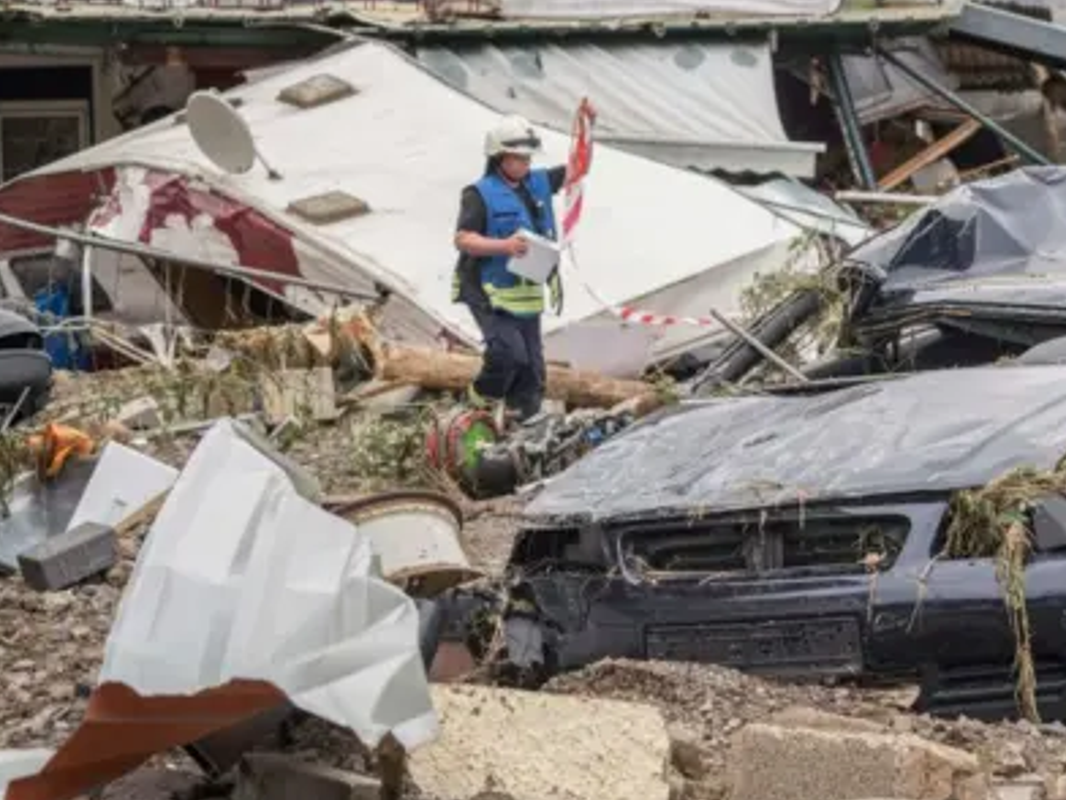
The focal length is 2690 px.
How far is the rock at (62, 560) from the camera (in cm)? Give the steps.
Opposite edges: (22, 578), (118, 538)
True size ~ 35.2 cm
Apparent size = sqrt((118 - 22)**2 + (578 - 538)**2) = 104 px
Distance = focal length * true size / apparent size = 2690 * 35.2 / 104 = 910.5 cm
